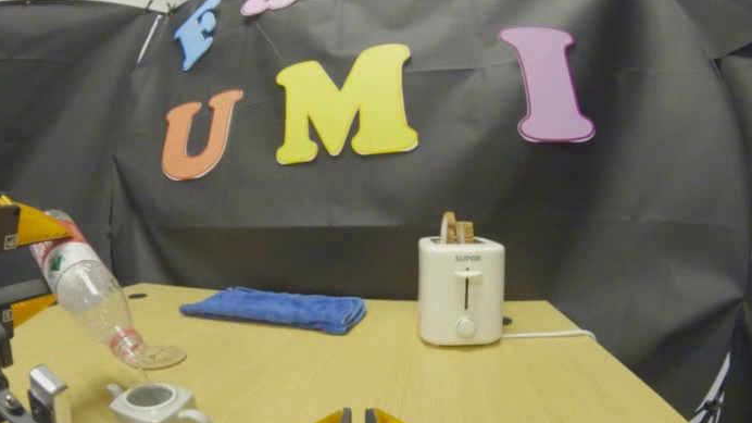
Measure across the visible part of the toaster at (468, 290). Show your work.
Physical span ≈ 12.3 cm
Endpoints: (418, 290), (503, 290)
Span in the image = 503 − 418 = 85 px
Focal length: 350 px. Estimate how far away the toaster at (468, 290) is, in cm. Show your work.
Depth = focal length × physical span ÷ span in the image = 350 × 12.3 ÷ 85 = 50.6 cm
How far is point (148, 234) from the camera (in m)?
0.974
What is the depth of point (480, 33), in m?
0.579
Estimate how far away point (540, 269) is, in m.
0.652
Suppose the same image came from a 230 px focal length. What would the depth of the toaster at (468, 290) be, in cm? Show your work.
Depth = focal length × physical span ÷ span in the image = 230 × 12.3 ÷ 85 = 33.3 cm
